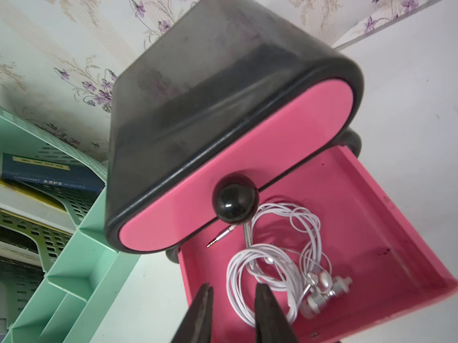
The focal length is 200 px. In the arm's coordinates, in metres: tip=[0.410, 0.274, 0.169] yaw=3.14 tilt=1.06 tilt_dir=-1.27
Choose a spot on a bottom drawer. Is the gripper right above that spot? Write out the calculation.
Bottom drawer: at (375, 248)
Spot straight below the gripper: (282, 299)
Gap right in the picture ≈ 0.072 m
Gap up in the picture ≈ 0.031 m
Picture right, in the arm's axes = (cos(yaw), sin(yaw)) = (cos(3.14), sin(3.14)) = (-1.000, 0.002)
Picture up, in the arm's axes = (-sin(yaw), cos(yaw)) = (-0.002, -1.000)
Move = gap right * picture right + gap up * picture up = 0.072 * (-1.000, 0.002) + 0.031 * (-0.002, -1.000) = (-0.072, -0.031) m
Goal = tip + move = (0.410, 0.274) + (-0.072, -0.031) = (0.338, 0.243) m
Distance to move = sqrt((-0.072)^2 + (-0.031)^2) = 0.078 m
Lined up (within 0.02 m)? 0.078 >= 0.02, so no
